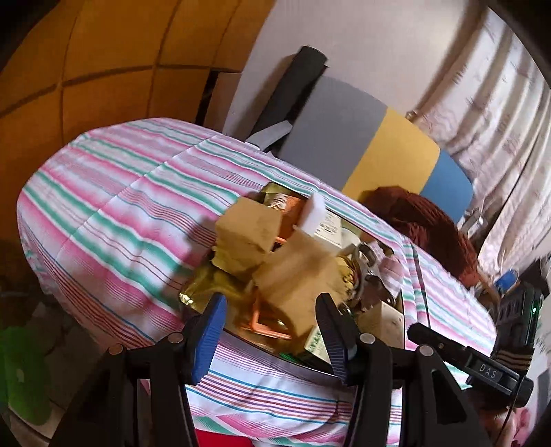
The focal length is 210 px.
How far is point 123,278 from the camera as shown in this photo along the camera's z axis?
196mm

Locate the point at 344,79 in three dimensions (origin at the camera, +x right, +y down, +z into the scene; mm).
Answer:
(405, -898, 884)

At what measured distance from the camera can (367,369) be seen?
58 millimetres

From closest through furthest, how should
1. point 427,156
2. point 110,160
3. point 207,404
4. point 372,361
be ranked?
point 372,361, point 207,404, point 110,160, point 427,156

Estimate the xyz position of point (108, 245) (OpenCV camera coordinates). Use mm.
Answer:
(-206, 7, 209)

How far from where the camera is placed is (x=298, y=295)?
0.177m

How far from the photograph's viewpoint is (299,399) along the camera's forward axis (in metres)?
0.182

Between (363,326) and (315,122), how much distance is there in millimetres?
956

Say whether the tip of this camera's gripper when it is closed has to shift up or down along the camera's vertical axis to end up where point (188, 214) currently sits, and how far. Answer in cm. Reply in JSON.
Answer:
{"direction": "up", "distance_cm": 7.2}

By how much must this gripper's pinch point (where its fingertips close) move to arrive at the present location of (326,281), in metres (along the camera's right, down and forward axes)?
(0.049, 0.003, 0.055)

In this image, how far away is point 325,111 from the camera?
0.875m

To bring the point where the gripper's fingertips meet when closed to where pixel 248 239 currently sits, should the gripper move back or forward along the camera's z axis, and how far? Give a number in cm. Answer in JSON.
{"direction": "forward", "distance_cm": 7.5}

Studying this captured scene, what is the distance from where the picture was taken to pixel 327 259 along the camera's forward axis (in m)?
0.188

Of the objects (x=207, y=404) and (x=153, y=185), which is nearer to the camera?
(x=207, y=404)

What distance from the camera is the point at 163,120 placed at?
494 millimetres

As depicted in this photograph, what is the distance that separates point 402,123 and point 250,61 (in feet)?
3.178

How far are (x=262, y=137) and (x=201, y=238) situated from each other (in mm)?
544

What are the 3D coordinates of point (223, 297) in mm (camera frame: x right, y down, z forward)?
(-27, 32, 111)

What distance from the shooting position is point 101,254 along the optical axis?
0.197 metres

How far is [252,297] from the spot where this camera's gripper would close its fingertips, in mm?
117

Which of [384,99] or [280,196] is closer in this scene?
[280,196]

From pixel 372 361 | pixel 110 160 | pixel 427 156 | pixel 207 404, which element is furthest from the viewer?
pixel 427 156

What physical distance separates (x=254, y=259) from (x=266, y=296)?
4.6 cm

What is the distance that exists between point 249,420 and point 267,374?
2.24 inches

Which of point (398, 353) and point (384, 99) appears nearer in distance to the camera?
point (398, 353)

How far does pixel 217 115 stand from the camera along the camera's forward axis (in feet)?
3.576

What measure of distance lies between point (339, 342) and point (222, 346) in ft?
0.526
